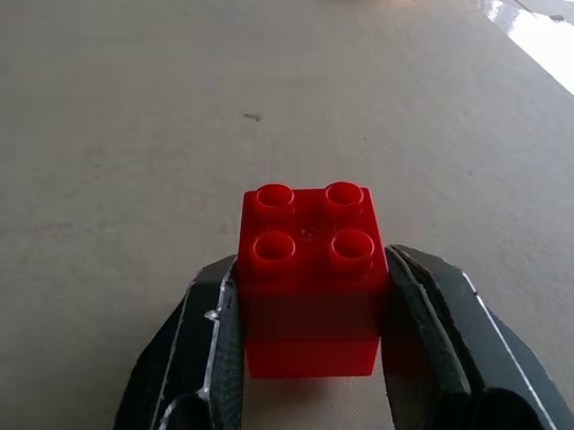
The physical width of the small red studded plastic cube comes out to 3 centimetres.
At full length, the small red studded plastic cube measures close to 5 centimetres.
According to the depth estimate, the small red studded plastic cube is 8 centimetres from the camera.
